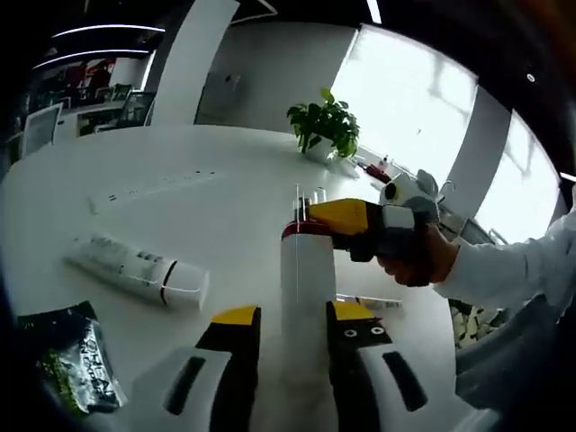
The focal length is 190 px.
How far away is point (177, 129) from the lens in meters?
0.65

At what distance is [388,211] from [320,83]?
2.56m

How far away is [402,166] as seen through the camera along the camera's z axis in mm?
1944

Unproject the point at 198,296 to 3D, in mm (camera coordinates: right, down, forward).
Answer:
(-77, 67, 134)

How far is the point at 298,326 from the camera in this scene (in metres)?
0.09

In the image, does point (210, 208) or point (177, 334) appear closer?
point (177, 334)

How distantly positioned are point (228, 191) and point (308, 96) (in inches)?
93.39

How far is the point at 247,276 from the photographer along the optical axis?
0.20 metres

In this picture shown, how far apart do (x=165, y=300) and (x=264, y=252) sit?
0.14 meters

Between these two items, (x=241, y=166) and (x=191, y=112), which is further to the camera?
(x=191, y=112)

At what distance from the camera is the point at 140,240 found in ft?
0.57

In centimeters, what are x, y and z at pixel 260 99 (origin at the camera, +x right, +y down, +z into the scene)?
(-45.7, -173.0, 241.3)

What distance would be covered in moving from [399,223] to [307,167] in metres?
0.59

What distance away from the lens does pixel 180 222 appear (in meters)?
0.23

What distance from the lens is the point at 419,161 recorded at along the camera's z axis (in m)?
1.82

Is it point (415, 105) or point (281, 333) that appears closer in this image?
point (281, 333)

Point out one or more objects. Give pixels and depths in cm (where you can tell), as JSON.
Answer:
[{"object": "white bottle", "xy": [306, 271], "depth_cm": 11.9}, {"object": "power strip", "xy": [149, 186], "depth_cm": 26.6}, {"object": "potted plant", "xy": [322, 126], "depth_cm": 77.5}, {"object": "white table", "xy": [226, 226], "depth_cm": 26.2}, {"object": "white tube", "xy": [134, 267], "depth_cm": 12.2}, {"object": "dark green packet", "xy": [68, 364]}]

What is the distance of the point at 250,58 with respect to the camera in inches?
88.33
